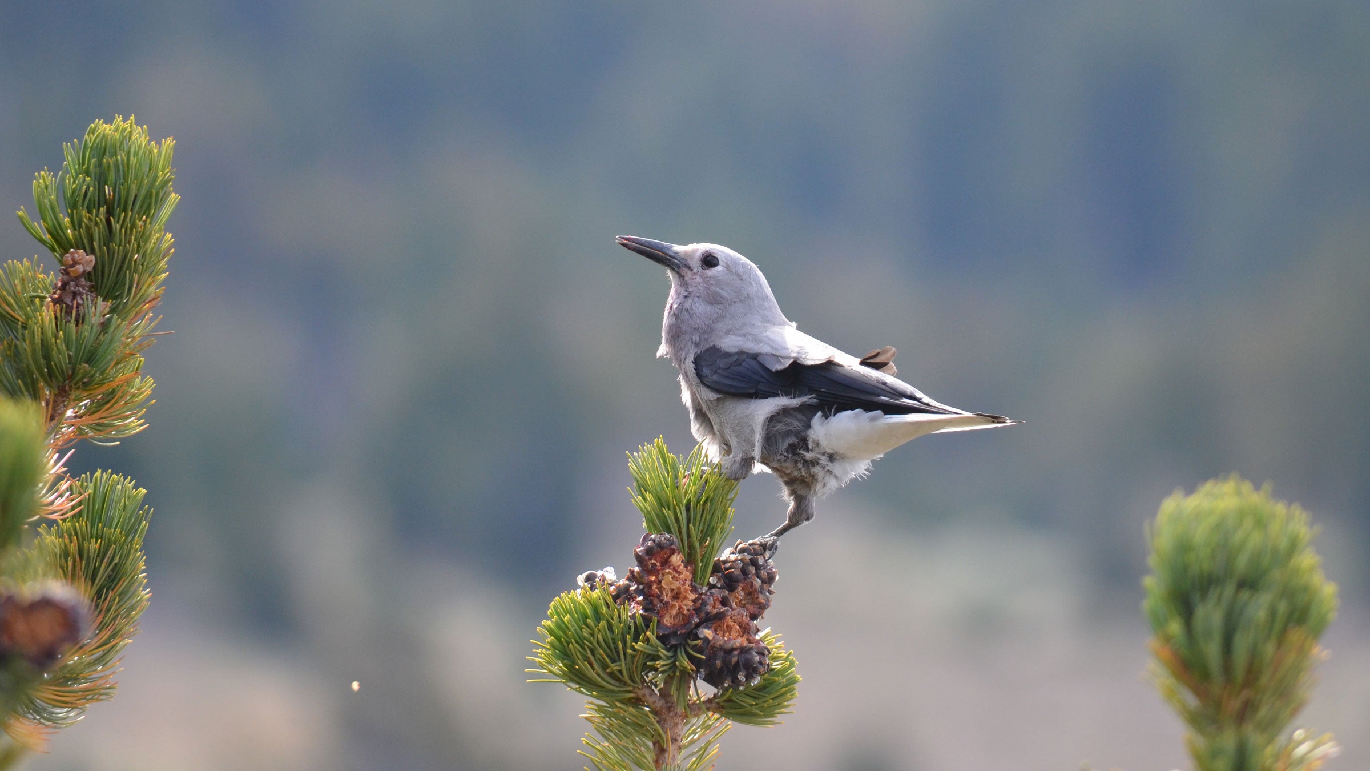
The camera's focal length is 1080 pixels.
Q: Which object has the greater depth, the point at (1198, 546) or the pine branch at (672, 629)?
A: the pine branch at (672, 629)
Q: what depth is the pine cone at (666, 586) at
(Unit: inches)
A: 25.4in
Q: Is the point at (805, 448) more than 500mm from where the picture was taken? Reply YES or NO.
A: YES
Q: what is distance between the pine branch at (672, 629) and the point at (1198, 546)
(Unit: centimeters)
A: 30.9cm
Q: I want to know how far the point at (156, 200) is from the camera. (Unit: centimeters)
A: 61.0cm
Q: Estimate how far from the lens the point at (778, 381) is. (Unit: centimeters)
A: 95.0cm
